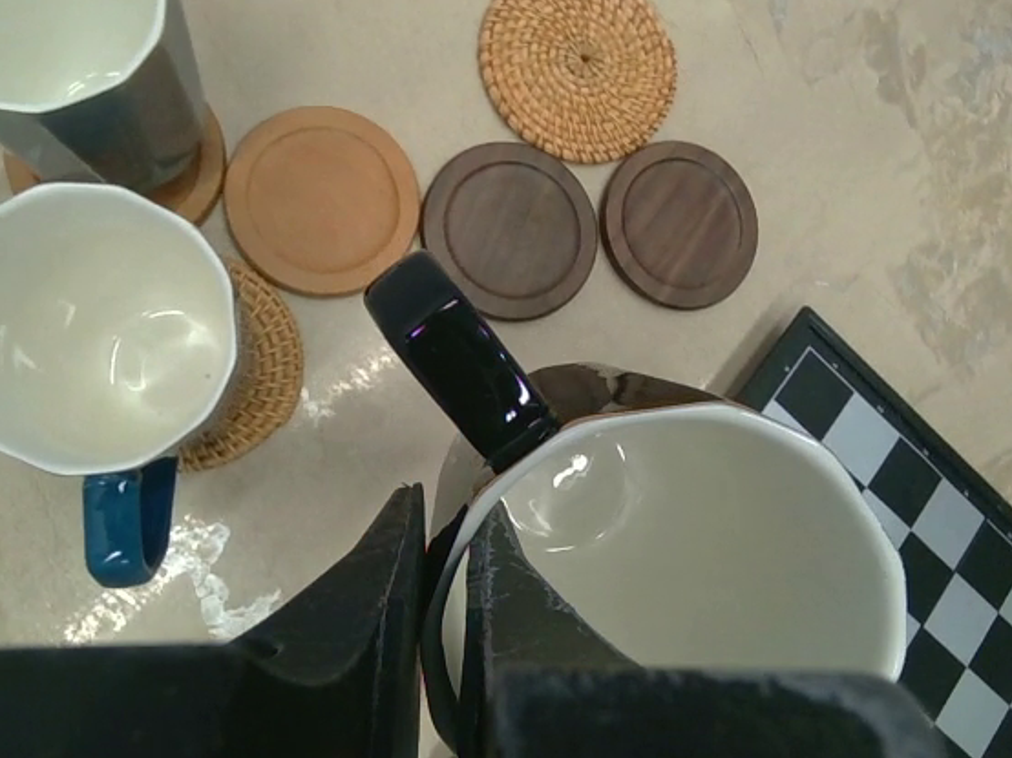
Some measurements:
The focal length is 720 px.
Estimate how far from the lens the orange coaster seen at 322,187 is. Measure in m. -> about 0.332 m
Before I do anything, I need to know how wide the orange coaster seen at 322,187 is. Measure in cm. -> about 8.8 cm
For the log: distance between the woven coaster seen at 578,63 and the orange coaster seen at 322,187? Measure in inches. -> about 5.9 in
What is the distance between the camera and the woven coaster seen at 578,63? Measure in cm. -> about 36.7 cm
